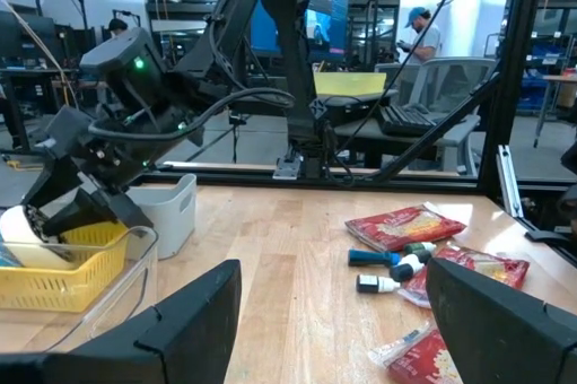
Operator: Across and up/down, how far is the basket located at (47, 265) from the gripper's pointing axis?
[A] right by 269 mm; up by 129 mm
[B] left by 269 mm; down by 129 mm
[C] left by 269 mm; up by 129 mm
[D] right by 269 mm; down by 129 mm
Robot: B
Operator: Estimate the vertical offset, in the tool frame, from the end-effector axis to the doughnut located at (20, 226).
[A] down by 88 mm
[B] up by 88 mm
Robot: A
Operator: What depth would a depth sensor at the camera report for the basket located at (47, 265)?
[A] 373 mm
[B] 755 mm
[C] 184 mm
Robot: A
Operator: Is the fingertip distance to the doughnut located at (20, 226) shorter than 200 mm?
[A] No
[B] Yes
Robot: A
